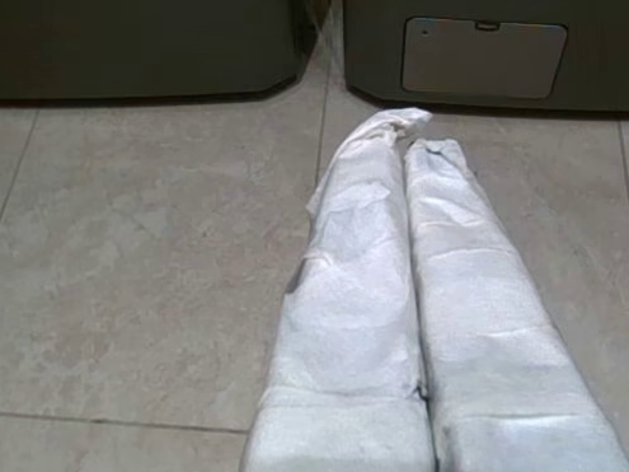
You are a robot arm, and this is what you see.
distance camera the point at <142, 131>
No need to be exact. 39 inches
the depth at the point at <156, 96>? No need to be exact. 39 inches
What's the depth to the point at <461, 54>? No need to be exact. 35 inches
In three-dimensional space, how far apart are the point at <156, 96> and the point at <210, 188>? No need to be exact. 6 inches
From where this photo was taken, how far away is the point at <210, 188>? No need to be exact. 37 inches
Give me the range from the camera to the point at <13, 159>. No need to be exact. 38 inches
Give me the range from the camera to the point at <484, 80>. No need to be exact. 36 inches
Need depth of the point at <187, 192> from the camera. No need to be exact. 37 inches
